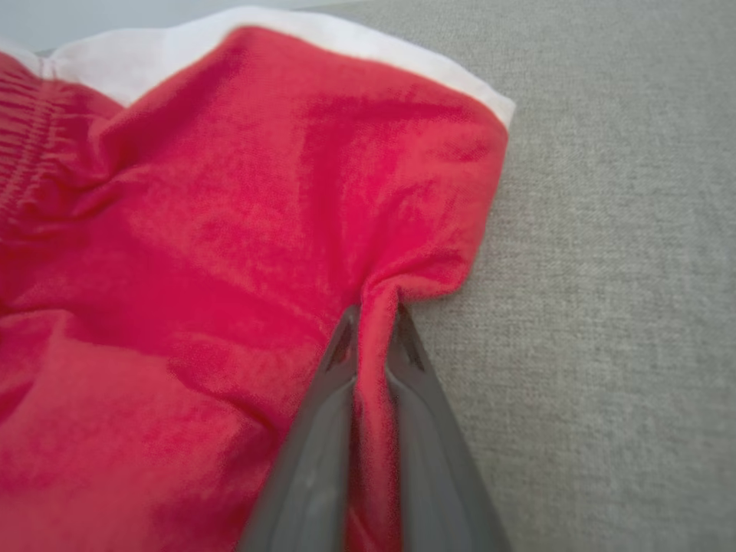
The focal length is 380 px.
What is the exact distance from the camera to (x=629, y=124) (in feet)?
0.421

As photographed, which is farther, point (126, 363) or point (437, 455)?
point (126, 363)

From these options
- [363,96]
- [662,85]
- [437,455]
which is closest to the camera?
[437,455]

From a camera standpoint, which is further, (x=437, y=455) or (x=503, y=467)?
(x=503, y=467)

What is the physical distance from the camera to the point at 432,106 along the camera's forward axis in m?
0.106

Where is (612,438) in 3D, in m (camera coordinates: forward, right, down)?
(0.079, 0.055, 0.036)

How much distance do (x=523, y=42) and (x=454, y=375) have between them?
161mm

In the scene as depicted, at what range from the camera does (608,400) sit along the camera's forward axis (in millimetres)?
83

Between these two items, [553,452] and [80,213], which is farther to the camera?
[80,213]

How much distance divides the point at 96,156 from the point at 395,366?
4.44 inches

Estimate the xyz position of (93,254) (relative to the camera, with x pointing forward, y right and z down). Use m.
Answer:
(0.123, -0.086, -0.007)

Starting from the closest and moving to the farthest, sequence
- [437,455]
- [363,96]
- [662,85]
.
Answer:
[437,455] → [363,96] → [662,85]

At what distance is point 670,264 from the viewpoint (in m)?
0.097

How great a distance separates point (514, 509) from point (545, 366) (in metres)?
0.034

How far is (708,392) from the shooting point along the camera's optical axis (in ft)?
0.260

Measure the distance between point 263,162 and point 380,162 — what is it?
0.033 m

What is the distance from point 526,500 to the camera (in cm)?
7.7

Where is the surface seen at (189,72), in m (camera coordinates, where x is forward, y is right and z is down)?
(0.111, -0.050, -0.057)

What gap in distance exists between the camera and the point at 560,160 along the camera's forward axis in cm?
12.5

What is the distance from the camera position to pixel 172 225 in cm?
11.9

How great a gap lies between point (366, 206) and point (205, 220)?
49mm

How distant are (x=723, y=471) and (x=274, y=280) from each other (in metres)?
0.117

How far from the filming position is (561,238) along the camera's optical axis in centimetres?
10.9
